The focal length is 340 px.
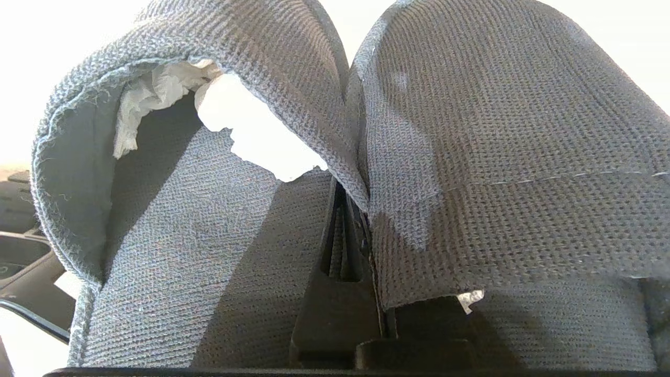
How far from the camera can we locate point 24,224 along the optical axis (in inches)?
12.50

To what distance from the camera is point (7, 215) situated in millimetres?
323

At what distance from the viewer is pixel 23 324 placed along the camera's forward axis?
8.83 inches

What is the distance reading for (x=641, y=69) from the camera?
1.265 feet

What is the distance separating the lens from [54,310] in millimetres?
234
